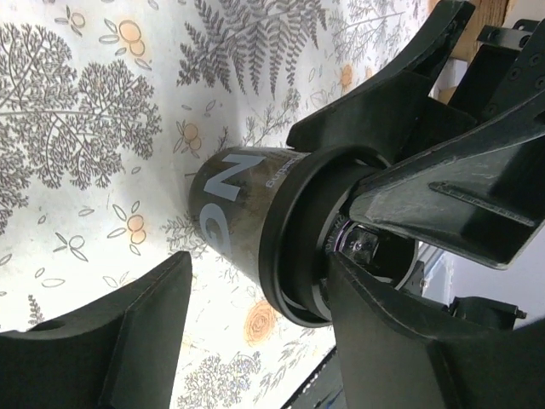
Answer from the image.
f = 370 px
lens-to-cup near (238, 213) distance (cm) = 17
depth of pixel (155, 380) (cm) = 10
nearer of pixel (134, 240) and pixel (333, 368) = pixel (134, 240)
